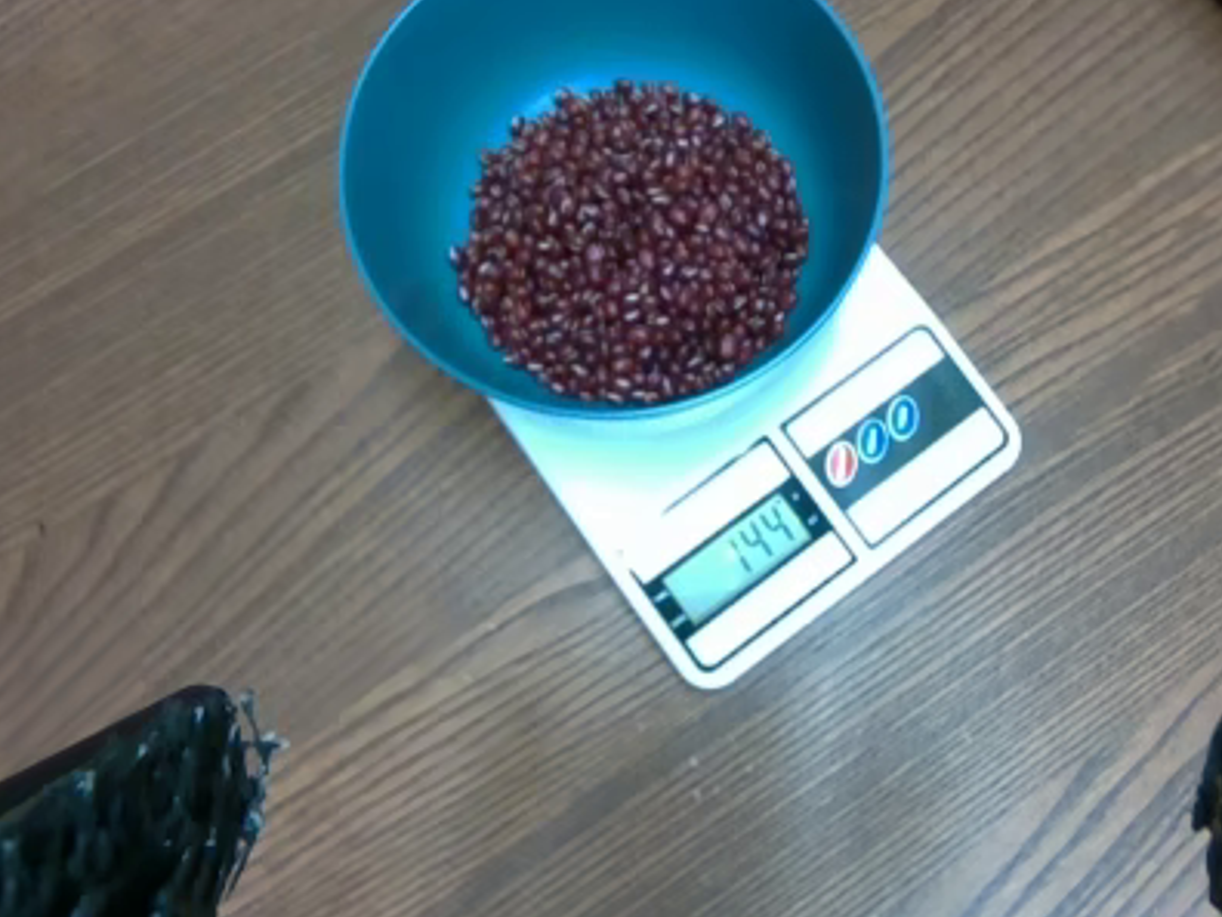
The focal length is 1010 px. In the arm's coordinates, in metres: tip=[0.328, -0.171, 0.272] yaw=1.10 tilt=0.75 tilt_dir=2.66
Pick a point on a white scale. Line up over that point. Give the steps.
White scale: pixel (751, 498)
Where the gripper would land: (724, 707)
Gap right in the picture ≈ 0.009 m
Gap up in the picture ≈ 0.073 m
Picture right, in the arm's axes = (cos(yaw), sin(yaw)) = (cos(1.10), sin(1.10)) = (0.454, 0.891)
Picture up, in the arm's axes = (-sin(yaw), cos(yaw)) = (-0.891, 0.454)
Move = gap right · picture right + gap up · picture up = 0.009 · (0.454, 0.891) + 0.073 · (-0.891, 0.454) = (-0.061, 0.041) m
Goal = tip + move = (0.328, -0.171) + (-0.061, 0.041) = (0.267, -0.130) m
Length of the move = √((-0.061)² + 0.041²) = 0.073 m
Lined up before moving (within 0.02 m)? 0.073 ≥ 0.02, so no
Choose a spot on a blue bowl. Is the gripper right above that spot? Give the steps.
Blue bowl: pixel (600, 1)
Where the gripper would land: (724, 707)
Gap right in the picture ≈ -0.046 m
Gap up in the picture ≈ 0.236 m
Picture right, in the arm's axes = (cos(yaw), sin(yaw)) = (cos(1.10), sin(1.10)) = (0.454, 0.891)
Picture up, in the arm's axes = (-sin(yaw), cos(yaw)) = (-0.891, 0.454)
Move = gap right · picture right + gap up · picture up = -0.046 · (0.454, 0.891) + 0.236 · (-0.891, 0.454) = (-0.231, 0.066) m
Goal = tip + move = (0.328, -0.171) + (-0.231, 0.066) = (0.097, -0.105) m
Length of the move = √((-0.231)² + 0.066²) = 0.240 m
Lined up (within 0.02 m)? 0.240 ≥ 0.02, so no
